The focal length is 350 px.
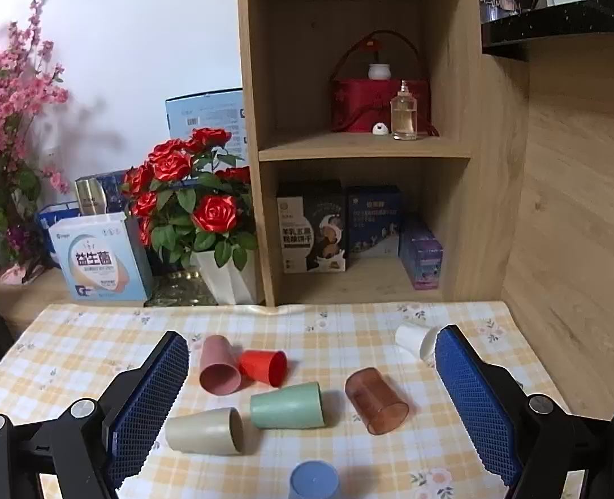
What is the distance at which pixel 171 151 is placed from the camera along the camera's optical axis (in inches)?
25.14

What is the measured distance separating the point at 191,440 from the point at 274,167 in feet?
2.06

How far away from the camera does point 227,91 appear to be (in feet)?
2.73

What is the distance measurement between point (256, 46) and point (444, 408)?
0.74m

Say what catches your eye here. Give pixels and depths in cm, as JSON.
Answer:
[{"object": "blue cup", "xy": [314, 497], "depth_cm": 29.8}, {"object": "green cup", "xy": [286, 405], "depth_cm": 47.2}, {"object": "white cup", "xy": [413, 338], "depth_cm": 60.4}, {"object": "pink cup", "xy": [217, 364], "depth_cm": 53.7}, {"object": "brown translucent cup", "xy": [375, 401], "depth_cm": 46.6}, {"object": "red cup", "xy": [265, 367], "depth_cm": 55.2}]

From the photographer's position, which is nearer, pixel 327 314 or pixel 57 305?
pixel 327 314

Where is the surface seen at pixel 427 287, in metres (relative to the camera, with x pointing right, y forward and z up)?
(0.308, 0.859, -0.098)

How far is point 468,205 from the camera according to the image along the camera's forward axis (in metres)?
0.66

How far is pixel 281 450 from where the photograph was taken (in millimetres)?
458

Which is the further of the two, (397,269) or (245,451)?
(397,269)

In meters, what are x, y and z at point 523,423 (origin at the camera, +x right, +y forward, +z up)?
(0.054, 0.068, -0.044)

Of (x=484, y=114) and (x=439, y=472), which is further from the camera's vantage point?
(x=484, y=114)

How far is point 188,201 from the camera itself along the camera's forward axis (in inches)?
23.32

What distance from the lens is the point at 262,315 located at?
75.7cm

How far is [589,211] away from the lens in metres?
0.42

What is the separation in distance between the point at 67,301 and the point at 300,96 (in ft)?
3.02

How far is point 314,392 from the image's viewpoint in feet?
1.56

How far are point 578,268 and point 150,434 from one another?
623mm
